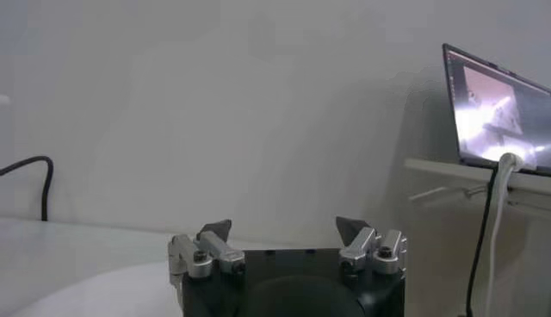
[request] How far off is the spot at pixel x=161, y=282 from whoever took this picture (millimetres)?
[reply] It's roughly 330 millimetres from the lens.
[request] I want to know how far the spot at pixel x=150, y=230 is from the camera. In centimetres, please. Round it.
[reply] Roughly 50 centimetres.
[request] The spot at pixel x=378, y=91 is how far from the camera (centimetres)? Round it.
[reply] The camera is 60 centimetres from the spot at pixel x=378, y=91.
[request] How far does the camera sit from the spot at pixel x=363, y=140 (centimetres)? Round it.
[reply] Maybe 60 centimetres.
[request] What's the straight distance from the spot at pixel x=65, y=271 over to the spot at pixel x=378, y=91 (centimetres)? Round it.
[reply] Roughly 61 centimetres.
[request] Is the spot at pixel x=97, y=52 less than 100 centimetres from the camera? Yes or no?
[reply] yes
